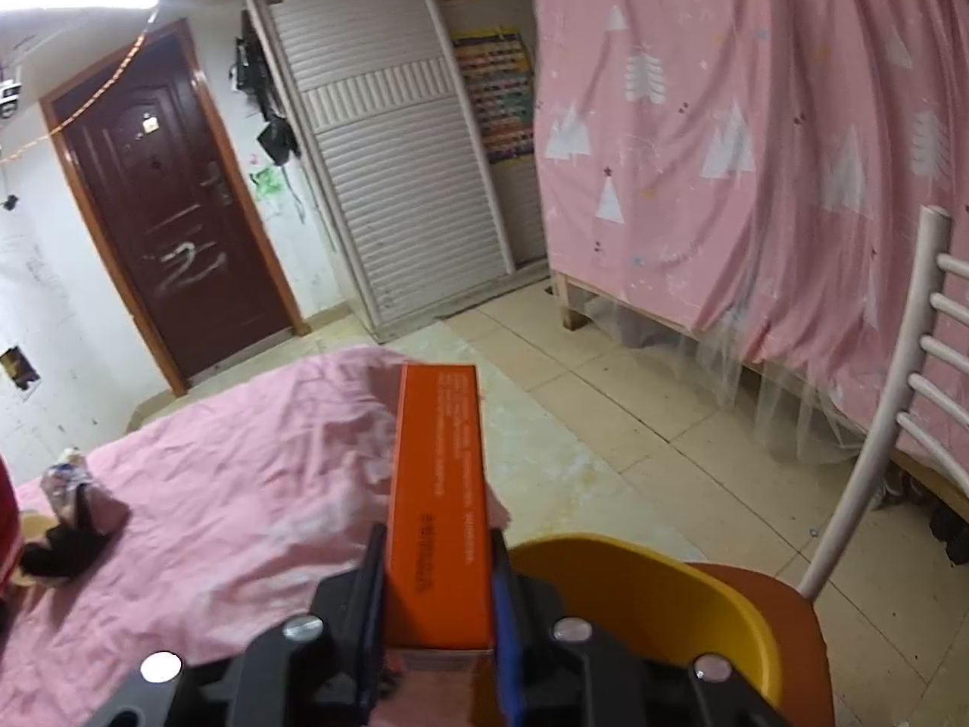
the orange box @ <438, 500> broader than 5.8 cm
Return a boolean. False
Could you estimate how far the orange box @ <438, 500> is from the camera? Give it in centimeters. It's roughly 11.2 cm from the lens.
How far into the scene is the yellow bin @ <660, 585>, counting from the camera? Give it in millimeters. Looks like 278 mm.
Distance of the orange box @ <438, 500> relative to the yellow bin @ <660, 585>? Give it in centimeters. I'd say 24.1 cm.
